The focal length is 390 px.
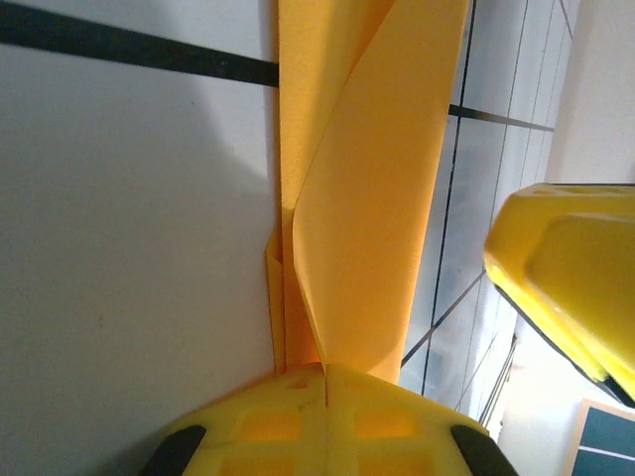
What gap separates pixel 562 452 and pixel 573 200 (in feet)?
2.278

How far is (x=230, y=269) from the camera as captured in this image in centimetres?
7.1

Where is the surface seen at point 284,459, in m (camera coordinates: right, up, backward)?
(-0.005, -0.033, -0.058)

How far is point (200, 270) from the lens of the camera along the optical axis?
0.065 metres

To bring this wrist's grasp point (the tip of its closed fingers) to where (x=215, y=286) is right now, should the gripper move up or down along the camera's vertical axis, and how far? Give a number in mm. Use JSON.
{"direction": "up", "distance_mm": 26}

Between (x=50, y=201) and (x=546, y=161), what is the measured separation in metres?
0.514

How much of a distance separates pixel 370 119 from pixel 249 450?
7.3 centimetres

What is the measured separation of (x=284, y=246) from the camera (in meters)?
0.081

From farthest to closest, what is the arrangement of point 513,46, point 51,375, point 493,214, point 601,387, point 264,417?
1. point 493,214
2. point 513,46
3. point 601,387
4. point 264,417
5. point 51,375

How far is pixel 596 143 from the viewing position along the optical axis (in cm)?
49.6

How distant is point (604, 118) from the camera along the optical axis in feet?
1.598

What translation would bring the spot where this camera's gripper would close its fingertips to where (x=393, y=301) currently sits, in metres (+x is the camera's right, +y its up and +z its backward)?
(0.021, 0.017, -0.018)

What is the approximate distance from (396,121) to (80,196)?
0.075 metres

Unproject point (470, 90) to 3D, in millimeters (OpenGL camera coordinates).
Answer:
(66, 64, -166)

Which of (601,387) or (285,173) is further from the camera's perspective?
(601,387)

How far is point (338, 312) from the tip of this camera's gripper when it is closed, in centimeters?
1.7

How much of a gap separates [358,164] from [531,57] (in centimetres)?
24.3

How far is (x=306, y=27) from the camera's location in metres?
0.072

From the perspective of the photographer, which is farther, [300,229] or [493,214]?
[493,214]

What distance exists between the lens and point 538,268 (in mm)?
77

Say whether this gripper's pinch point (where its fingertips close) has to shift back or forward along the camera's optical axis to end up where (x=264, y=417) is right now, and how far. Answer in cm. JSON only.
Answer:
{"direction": "back", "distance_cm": 2.2}

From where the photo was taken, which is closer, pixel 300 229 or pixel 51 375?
pixel 51 375

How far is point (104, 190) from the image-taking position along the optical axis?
4.9cm

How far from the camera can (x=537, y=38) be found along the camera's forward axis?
0.267m

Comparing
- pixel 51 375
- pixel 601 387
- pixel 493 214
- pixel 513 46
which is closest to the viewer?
pixel 51 375

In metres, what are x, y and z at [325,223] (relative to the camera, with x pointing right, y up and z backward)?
(0.002, 0.004, -0.088)
